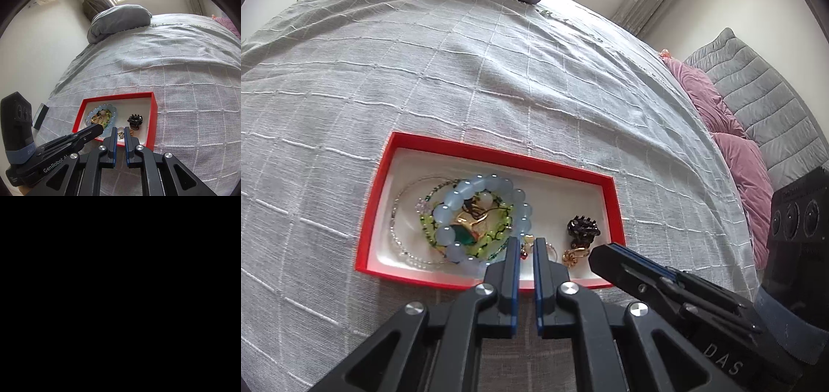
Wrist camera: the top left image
[request] Which object lies further away from the lens, the spot at pixel [105, 164] or the spot at pixel [169, 88]?
[reply] spot at pixel [169, 88]
[request] Is the separation between the spot at pixel [191, 91] and the camera under 9 cm? Yes or no?
[reply] No
[request] By how much does the camera's distance to the spot at pixel [44, 75] exceed its distance to the spot at pixel [169, 63] in centimeters? No need to be exact.
[reply] 73
[request] Would you say the spot at pixel [153, 134] sits under 7 cm away from the camera? Yes or no?
[reply] No
